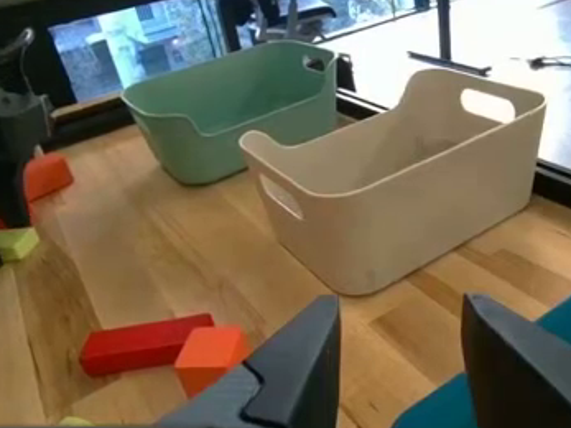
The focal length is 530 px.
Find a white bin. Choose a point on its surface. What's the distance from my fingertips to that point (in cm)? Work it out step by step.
Where the fingertips would meet: at (407, 315), depth ≈ 10.9 cm
White bin: at (384, 191), depth ≈ 30.8 cm
Forward = object depth - fingertip depth = 30.8 - 10.9 = 19.9 cm
Right of the fingertips ≈ 0.6 cm
Down from the fingertips ≈ -3.7 cm
Distance = sqrt(forward^2 + right^2 + down^2) = sqrt(19.9^2 + 0.6^2 + (-3.7)^2) = 20.2 cm
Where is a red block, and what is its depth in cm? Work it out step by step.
Position in the image: (139, 346)
Edges: (143, 325), (150, 365)
Apparent size = sqrt((150 - 143)^2 + (365 - 325)^2) = 41 px
Physical size ≈ 2.5 cm
Depth = focal length * physical size / apparent size = 530 * 2.5 / 41 = 32.3 cm
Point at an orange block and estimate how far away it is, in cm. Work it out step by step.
Position in the image: (216, 351)
Edges: (178, 376), (239, 328)
Apparent size = sqrt((239 - 178)^2 + (376 - 328)^2) = 78 px
Physical size ≈ 3.9 cm
Depth = focal length * physical size / apparent size = 530 * 3.9 / 78 = 26.5 cm
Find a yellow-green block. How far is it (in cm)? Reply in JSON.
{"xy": [13, 241], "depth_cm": 43.6}
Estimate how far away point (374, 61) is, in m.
3.494
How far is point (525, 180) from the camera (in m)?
0.390
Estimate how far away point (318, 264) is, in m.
0.360
